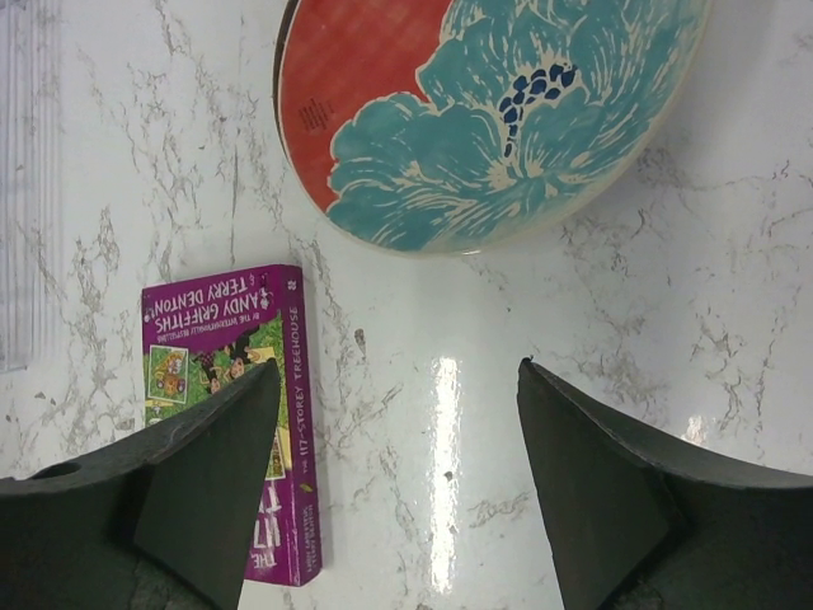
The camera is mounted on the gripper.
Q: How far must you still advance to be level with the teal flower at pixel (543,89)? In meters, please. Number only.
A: 0.140
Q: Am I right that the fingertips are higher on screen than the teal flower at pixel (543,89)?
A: no
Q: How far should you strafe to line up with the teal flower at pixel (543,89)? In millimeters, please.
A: 66 to the right
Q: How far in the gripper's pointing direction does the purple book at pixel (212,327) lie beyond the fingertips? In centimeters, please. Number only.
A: 12.5
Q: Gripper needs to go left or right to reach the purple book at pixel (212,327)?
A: left
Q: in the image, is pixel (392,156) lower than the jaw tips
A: no
